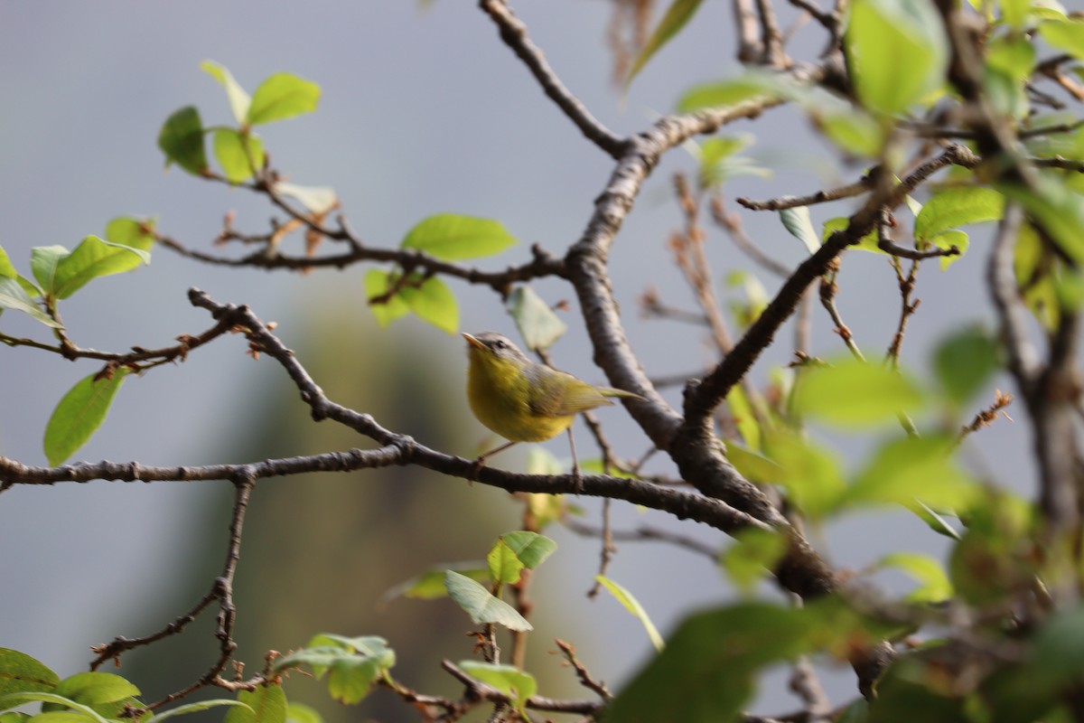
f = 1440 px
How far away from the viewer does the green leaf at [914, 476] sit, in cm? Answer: 63.1cm.
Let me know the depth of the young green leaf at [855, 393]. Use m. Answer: 0.636m.
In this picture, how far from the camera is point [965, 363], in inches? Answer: 24.9in.
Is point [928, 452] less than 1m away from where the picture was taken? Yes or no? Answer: Yes.
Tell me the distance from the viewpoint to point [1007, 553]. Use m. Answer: 0.654m.
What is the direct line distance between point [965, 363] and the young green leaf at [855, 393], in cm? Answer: 4.9cm.
